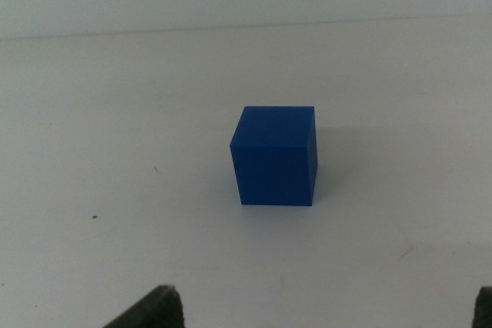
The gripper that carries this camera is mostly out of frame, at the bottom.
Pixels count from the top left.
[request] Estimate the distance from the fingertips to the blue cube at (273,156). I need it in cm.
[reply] 20.0 centimeters
